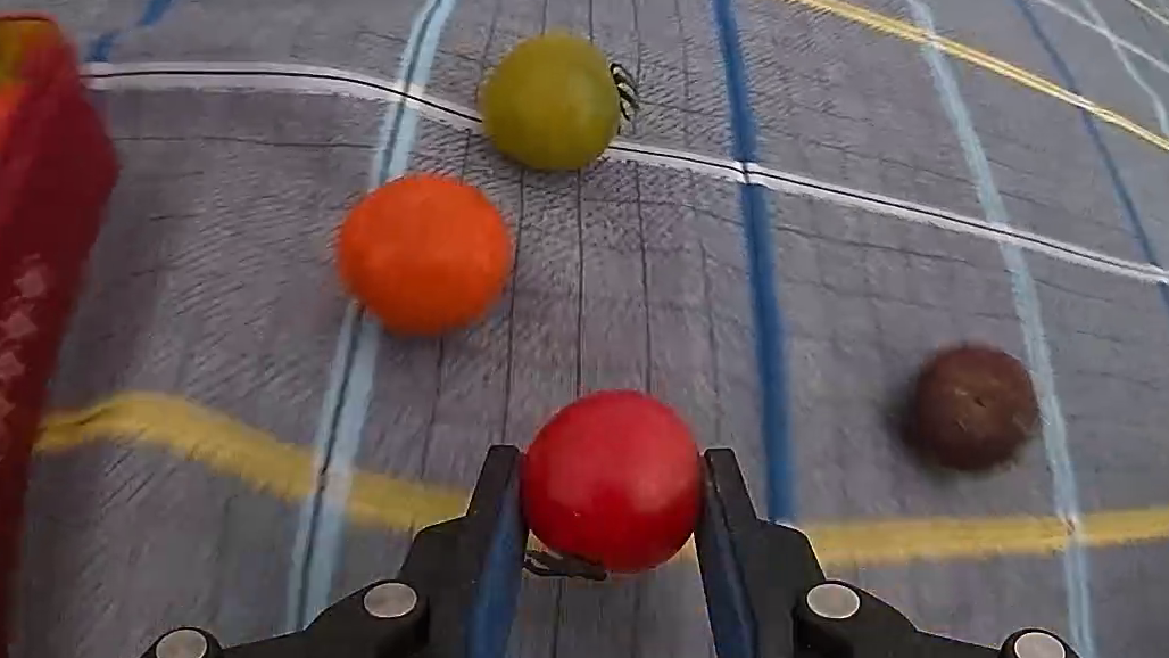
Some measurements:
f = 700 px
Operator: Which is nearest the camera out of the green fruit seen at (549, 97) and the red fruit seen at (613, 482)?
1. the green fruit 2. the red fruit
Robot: 2
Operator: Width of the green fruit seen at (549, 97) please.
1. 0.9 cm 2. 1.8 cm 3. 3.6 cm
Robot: 3
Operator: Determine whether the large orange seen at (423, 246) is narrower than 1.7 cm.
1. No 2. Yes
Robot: 1
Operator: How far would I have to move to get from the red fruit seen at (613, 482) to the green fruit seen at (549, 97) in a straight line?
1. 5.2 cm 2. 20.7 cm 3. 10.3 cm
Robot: 3
